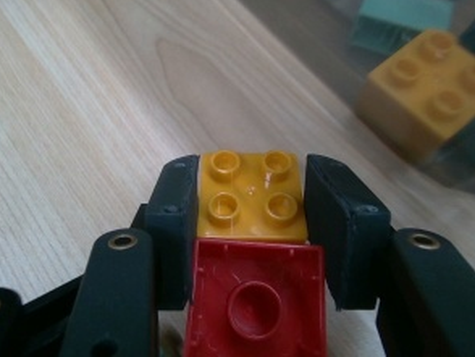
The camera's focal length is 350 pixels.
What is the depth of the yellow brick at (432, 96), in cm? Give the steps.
Real span ≈ 3.1 cm
Endpoints: (395, 53), (461, 128)
Span in the image = √((461 − 395)² + (128 − 53)²) = 100 px
Depth = focal length × real span / span in the image = 350 × 3.1 / 100 = 10.8 cm
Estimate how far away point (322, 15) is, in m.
0.156
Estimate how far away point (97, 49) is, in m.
0.153
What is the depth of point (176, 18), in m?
0.159
